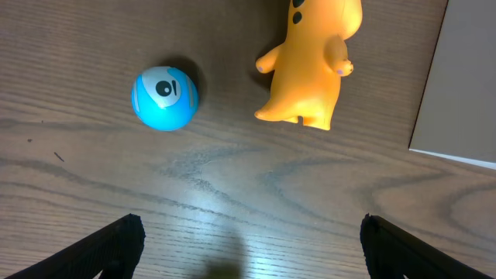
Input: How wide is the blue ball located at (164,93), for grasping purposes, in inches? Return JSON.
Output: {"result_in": 2}
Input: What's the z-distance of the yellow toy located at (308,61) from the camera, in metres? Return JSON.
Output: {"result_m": 0.21}
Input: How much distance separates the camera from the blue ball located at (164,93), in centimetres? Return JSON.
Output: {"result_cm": 21}
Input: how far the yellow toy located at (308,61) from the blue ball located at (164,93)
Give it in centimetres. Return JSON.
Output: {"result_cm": 12}
